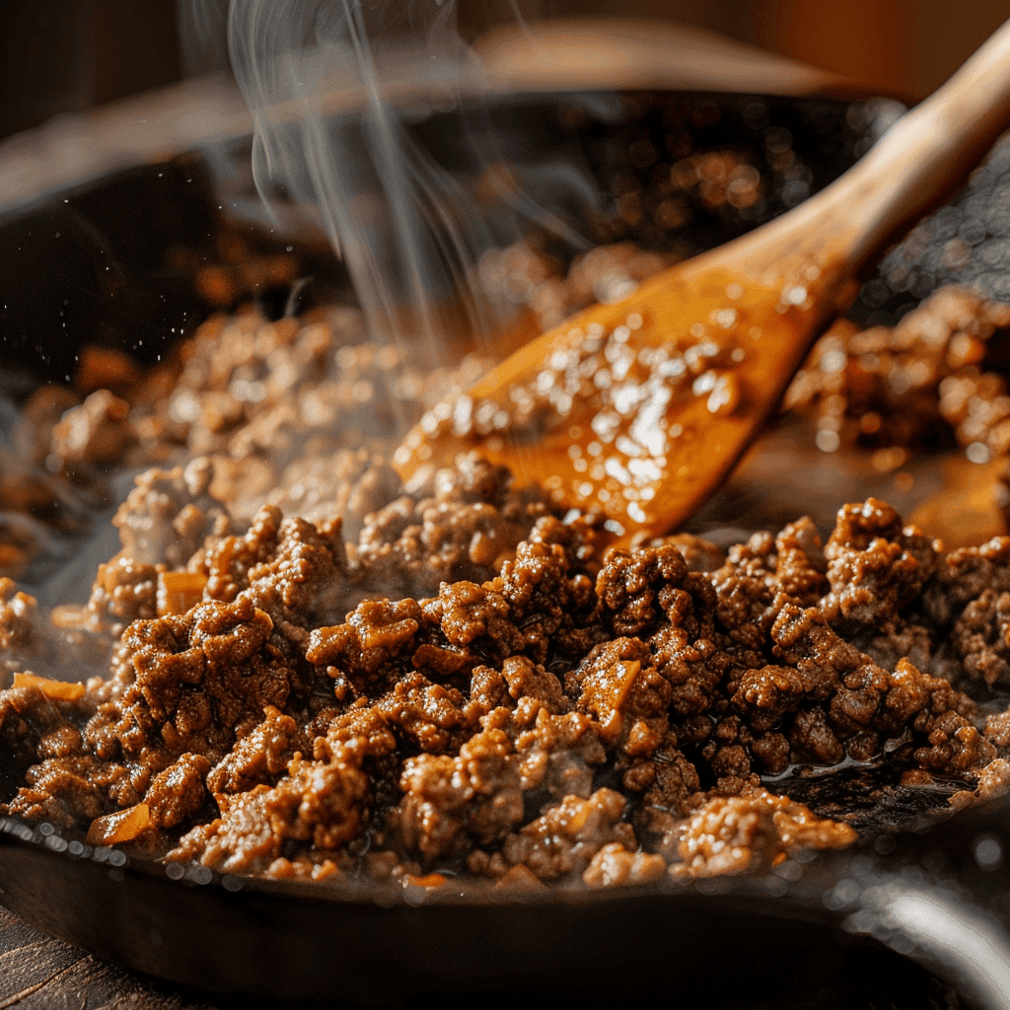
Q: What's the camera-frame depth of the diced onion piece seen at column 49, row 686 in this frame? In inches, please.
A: 12.9 inches
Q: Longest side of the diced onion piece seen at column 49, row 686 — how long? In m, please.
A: 0.016 metres
